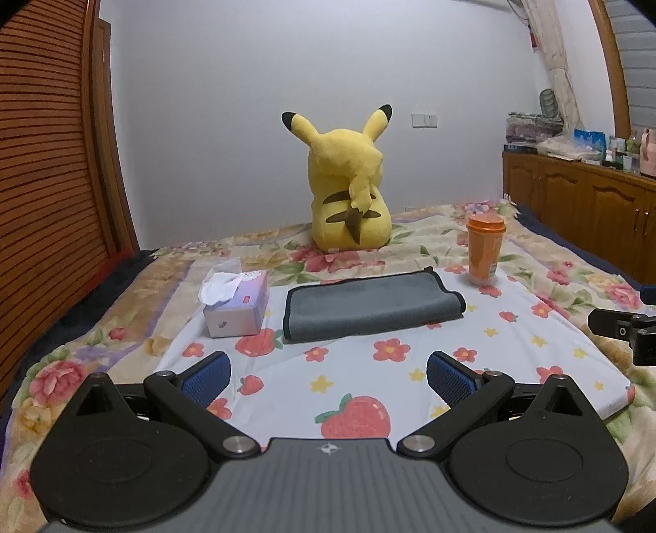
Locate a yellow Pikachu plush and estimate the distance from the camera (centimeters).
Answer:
[349, 192], 79.1 centimeters

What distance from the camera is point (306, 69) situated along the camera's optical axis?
1465 mm

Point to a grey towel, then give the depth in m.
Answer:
(373, 305), 0.517 m

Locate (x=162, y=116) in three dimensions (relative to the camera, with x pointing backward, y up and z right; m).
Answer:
(-1.469, 1.032, -1.039)

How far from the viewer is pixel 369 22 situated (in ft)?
4.43

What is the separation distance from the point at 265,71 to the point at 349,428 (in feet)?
6.07

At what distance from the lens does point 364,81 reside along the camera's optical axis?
152.5cm

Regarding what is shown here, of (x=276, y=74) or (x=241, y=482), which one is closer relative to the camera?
(x=241, y=482)

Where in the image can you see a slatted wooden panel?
(49, 164)

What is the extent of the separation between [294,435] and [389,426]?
0.342ft

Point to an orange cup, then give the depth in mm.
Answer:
(485, 250), 537 mm

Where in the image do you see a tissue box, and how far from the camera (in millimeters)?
[238, 305], 477 millimeters

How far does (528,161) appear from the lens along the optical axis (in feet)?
4.87

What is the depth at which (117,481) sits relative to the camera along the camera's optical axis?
0.123ft

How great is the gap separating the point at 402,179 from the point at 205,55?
1.48 m

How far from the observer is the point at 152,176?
1.62m

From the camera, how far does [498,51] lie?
4.660 ft

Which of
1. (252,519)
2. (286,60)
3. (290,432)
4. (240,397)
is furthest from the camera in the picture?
(286,60)

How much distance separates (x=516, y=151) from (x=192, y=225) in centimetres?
217.2

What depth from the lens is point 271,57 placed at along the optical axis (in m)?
1.41

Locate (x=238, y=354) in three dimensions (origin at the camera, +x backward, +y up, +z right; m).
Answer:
(-0.447, -0.109, -0.143)

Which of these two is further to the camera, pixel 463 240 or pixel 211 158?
pixel 211 158

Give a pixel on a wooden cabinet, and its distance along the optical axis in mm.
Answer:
(582, 209), 1122 mm
